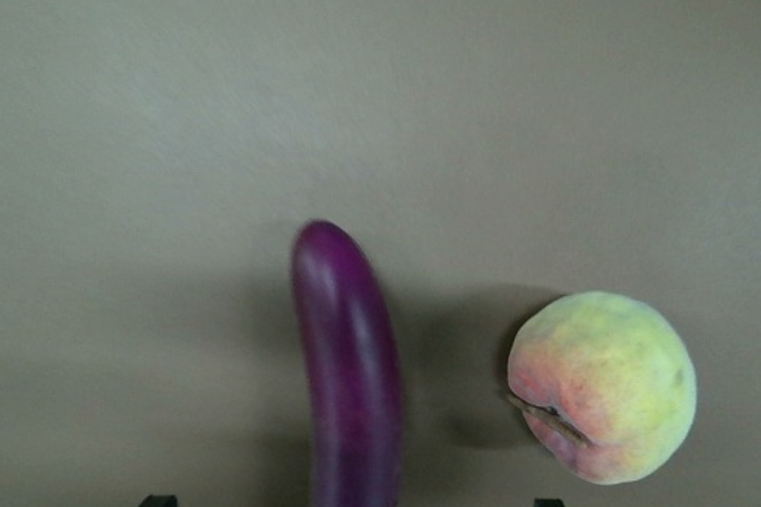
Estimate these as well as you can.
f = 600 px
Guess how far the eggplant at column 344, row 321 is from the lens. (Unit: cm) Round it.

25 centimetres

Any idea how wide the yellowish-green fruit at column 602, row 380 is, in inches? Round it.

3 inches

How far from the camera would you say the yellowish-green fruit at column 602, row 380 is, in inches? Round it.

9 inches

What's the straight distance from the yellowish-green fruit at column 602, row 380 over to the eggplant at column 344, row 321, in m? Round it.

0.11 metres

